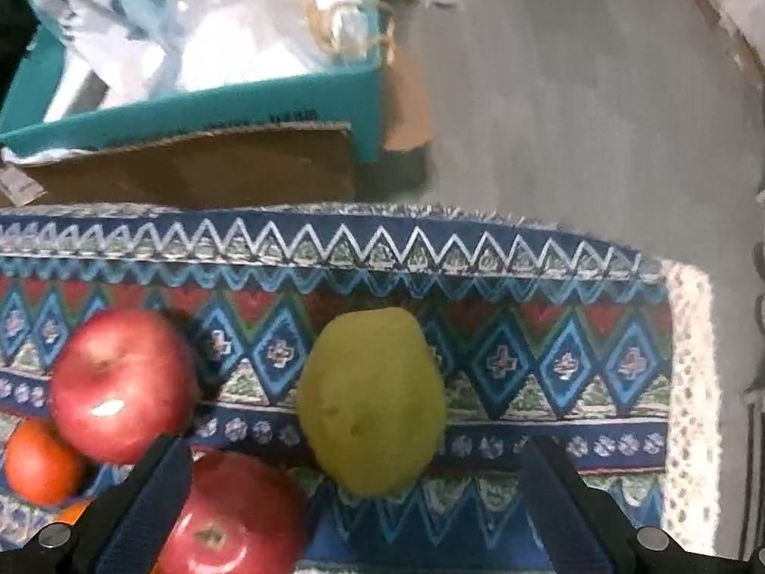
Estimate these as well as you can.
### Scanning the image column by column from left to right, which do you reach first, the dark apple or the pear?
the dark apple

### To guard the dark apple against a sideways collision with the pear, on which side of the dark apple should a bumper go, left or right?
right

